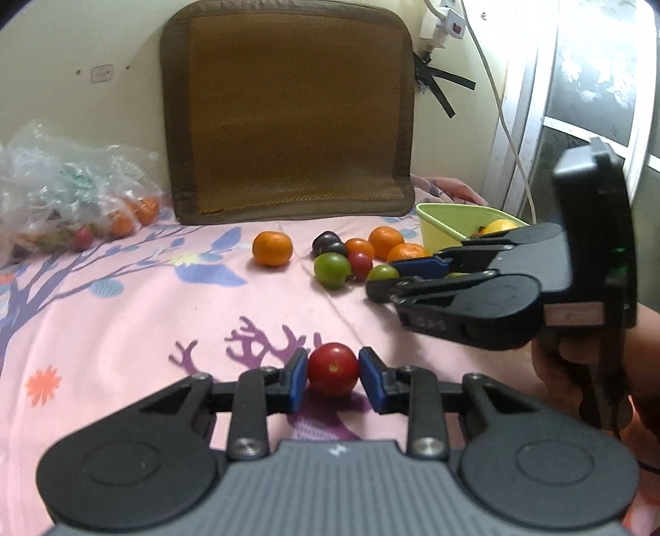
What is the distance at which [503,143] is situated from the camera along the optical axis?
21.61 inches

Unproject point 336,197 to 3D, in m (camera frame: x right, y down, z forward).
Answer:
(-0.002, -0.123, 0.428)

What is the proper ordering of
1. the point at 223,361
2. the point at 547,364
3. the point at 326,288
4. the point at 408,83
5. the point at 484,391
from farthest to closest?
the point at 408,83 > the point at 326,288 > the point at 223,361 > the point at 547,364 > the point at 484,391

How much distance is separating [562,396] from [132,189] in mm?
459

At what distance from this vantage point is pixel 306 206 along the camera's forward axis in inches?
15.58

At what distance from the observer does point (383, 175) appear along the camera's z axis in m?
0.477

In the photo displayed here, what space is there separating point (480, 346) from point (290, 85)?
1.264ft

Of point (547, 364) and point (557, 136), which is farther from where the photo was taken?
point (557, 136)

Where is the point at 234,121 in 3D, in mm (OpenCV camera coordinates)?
(-134, -210, 343)

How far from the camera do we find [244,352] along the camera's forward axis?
176 millimetres

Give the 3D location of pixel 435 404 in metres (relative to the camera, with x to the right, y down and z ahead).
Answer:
(0.027, 0.033, 0.076)

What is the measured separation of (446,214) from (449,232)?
0.095 metres

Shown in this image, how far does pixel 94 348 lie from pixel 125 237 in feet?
0.638

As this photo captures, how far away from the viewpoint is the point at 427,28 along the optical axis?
0.346 metres

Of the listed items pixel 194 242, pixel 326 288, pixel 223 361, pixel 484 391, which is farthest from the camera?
pixel 194 242

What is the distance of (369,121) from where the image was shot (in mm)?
416

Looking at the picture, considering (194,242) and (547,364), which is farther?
(194,242)

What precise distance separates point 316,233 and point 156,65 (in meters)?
0.310

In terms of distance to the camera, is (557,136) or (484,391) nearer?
(484,391)

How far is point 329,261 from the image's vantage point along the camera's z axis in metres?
0.239

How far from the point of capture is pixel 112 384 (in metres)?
0.133

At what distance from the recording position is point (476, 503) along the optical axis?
4.2cm

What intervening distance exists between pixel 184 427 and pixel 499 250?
185 mm
